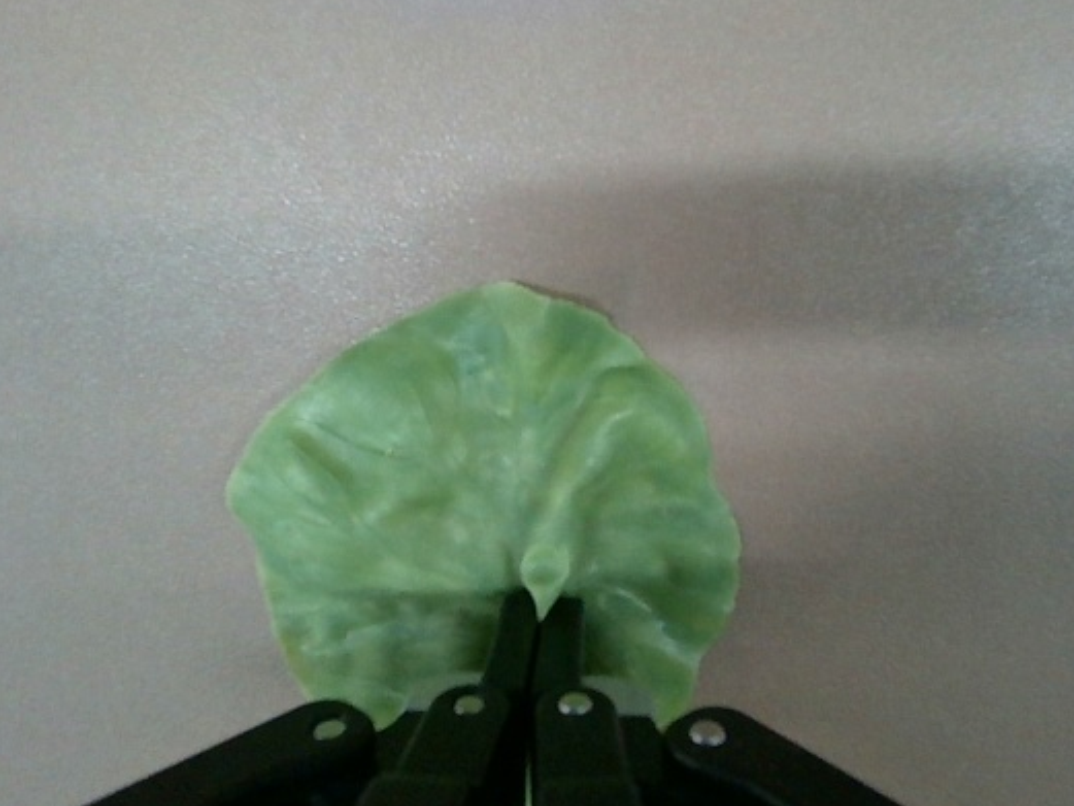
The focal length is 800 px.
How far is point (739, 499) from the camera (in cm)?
15.8
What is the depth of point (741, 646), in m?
0.163
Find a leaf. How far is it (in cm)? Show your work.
Position in the image: (495, 446)
Edges: (273, 613), (709, 454)
Apparent size = sqrt((709 - 273)^2 + (613 - 454)^2) = 464 px
True size ≈ 9.3 cm
Depth = focal length * true size / apparent size = 800 * 9.3 / 464 = 16.0 cm
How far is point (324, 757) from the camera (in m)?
0.104
